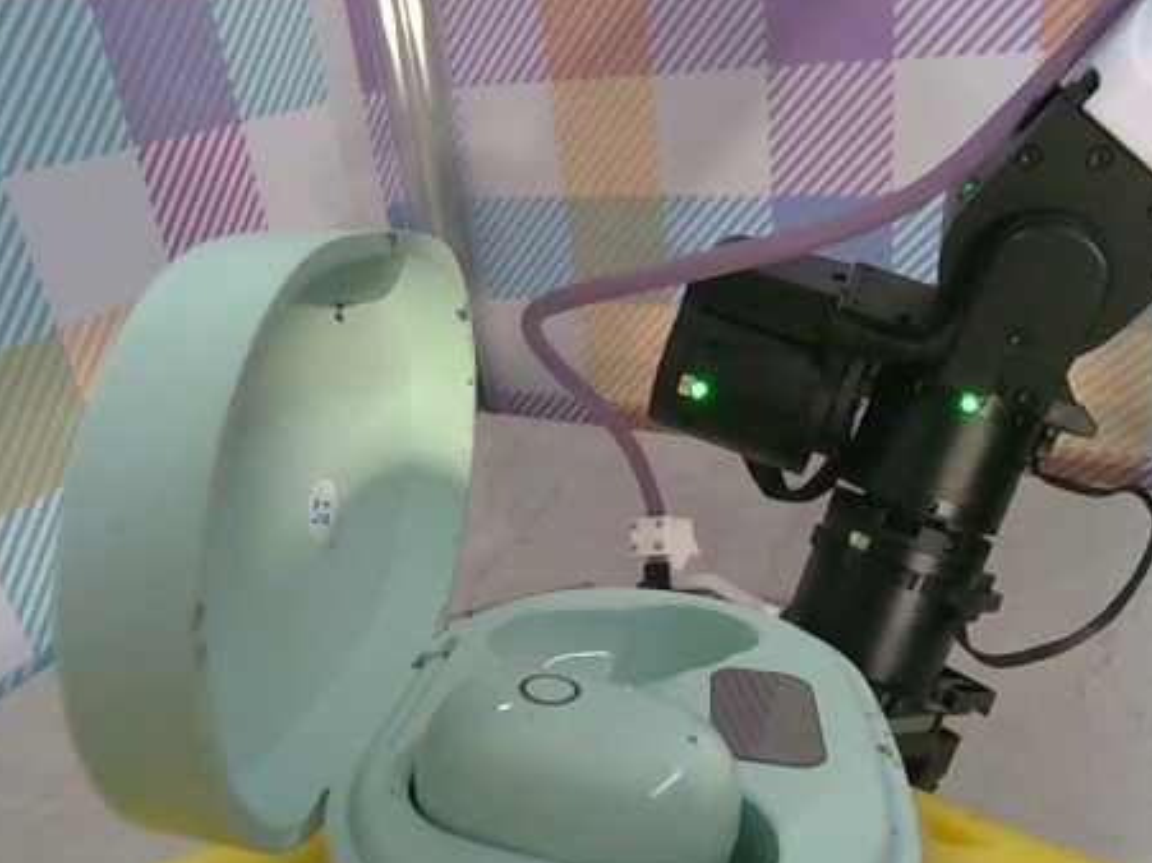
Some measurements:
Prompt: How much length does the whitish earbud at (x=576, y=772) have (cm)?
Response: 2.3 cm

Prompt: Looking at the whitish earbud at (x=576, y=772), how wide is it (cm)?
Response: 1.4 cm

